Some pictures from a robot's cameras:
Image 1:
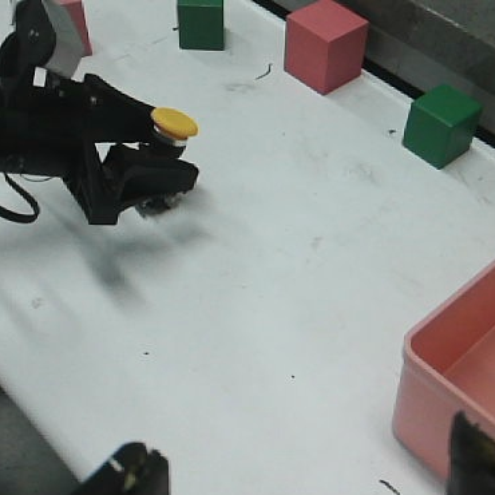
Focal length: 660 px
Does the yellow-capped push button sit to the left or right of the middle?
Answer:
left
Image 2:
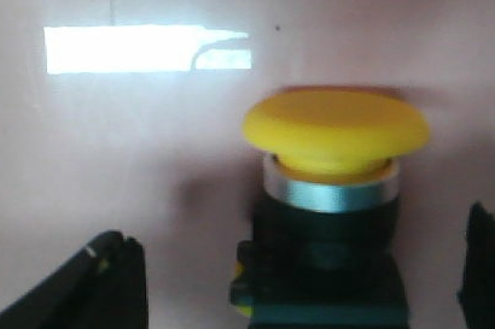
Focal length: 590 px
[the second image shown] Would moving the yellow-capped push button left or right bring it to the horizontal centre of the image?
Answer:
left
